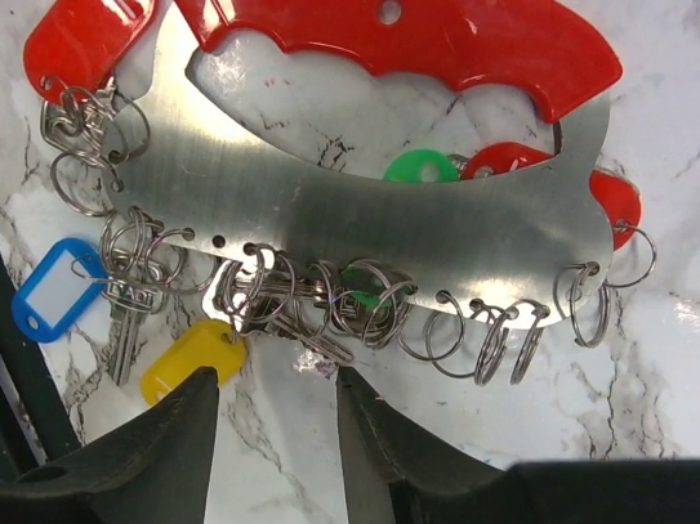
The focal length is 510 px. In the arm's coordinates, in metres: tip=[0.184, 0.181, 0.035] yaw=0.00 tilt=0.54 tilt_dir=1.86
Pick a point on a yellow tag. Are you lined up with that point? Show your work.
Yellow tag: at (205, 346)
Where the gripper would land: (290, 344)
Error right in the picture ≈ -0.028 m
Error up in the picture ≈ 0.000 m
Picture right, in the arm's axes = (cos(yaw), sin(yaw)) = (cos(0.00), sin(0.00)) = (1.000, 0.000)
Picture up, in the arm's axes = (-sin(yaw), cos(yaw)) = (0.000, 1.000)
Move = error right * picture right + error up * picture up = -0.028 * (1.000, 0.000) + 0.000 * (0.000, 1.000) = (-0.028, 0.000) m
New position = tip + move = (0.184, 0.181) + (-0.028, 0.000) = (0.156, 0.181) m
Length of the move = sqrt((-0.028)^2 + 0.000^2) = 0.028 m
Lined up (within 0.02 m)? 0.028 >= 0.02, so no
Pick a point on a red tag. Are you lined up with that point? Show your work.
Red tag: at (79, 41)
Where the gripper would land: (290, 344)
Error right in the picture ≈ -0.059 m
Error up in the picture ≈ 0.094 m
Picture right, in the arm's axes = (cos(yaw), sin(yaw)) = (cos(0.00), sin(0.00)) = (1.000, 0.000)
Picture up, in the arm's axes = (-sin(yaw), cos(yaw)) = (0.000, 1.000)
Move = error right * picture right + error up * picture up = -0.059 * (1.000, 0.000) + 0.094 * (0.000, 1.000) = (-0.059, 0.094) m
New position = tip + move = (0.184, 0.181) + (-0.059, 0.094) = (0.125, 0.275) m
Length of the move = sqrt((-0.059)^2 + 0.094^2) = 0.111 m
Lined up (within 0.02 m)? 0.111 >= 0.02, so no
